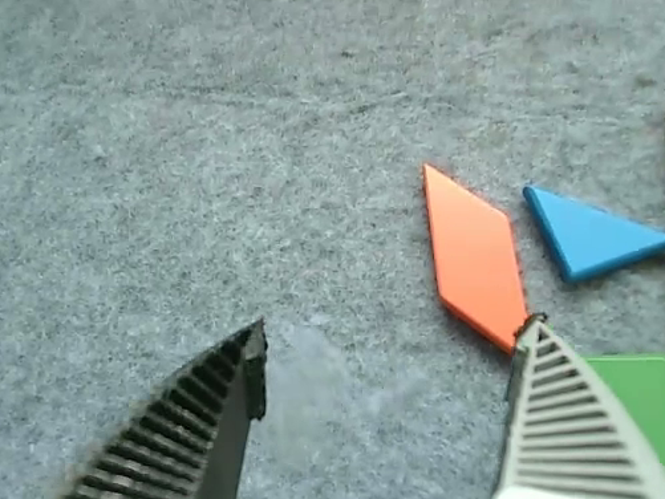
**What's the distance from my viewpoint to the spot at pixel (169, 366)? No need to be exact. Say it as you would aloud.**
twenty-one centimetres

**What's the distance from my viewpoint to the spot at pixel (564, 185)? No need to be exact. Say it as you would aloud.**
twenty-one centimetres

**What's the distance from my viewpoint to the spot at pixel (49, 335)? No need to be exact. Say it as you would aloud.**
twenty-two centimetres

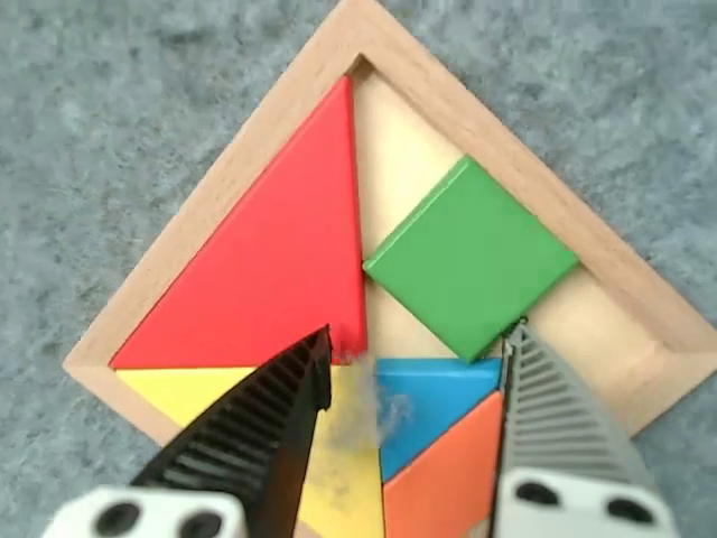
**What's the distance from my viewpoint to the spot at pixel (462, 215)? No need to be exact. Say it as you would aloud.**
eleven centimetres

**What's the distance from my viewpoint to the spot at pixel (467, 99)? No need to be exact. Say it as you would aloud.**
eleven centimetres

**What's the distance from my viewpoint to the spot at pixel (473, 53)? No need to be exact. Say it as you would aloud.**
eleven centimetres

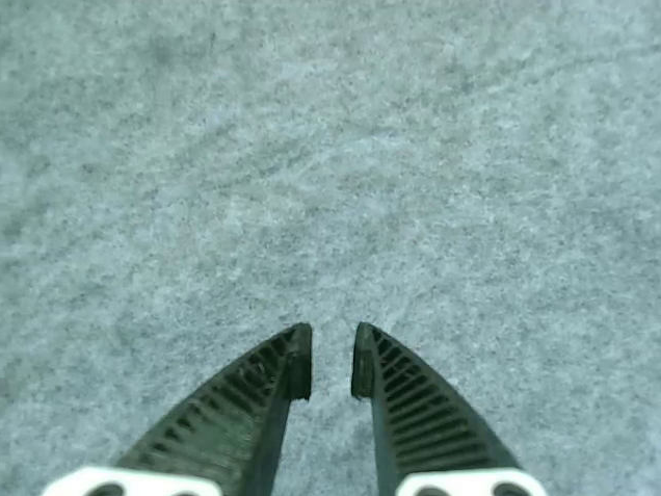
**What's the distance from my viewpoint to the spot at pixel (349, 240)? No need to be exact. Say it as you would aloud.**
sixteen centimetres

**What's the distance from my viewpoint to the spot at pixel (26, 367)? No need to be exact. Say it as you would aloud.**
sixteen centimetres

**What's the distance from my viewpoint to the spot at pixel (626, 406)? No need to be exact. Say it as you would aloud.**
fourteen centimetres

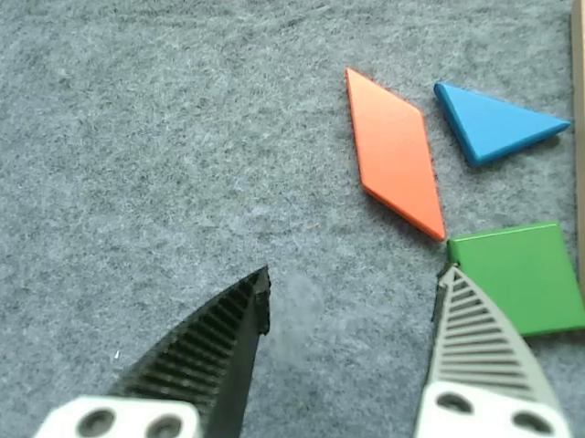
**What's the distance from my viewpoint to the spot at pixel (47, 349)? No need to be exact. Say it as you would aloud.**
seventeen centimetres

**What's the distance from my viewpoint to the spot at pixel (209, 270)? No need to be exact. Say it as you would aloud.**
sixteen centimetres

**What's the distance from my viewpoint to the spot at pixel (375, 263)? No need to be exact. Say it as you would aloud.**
fifteen centimetres

